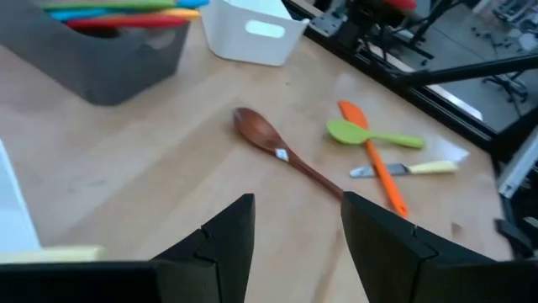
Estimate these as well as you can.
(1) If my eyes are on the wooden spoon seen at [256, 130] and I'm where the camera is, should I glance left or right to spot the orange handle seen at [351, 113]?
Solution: right
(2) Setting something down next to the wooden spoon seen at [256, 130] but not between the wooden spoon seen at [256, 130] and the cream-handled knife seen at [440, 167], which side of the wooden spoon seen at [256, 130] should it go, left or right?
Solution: left
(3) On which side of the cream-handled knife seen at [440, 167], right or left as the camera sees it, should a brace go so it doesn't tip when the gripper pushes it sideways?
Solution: right
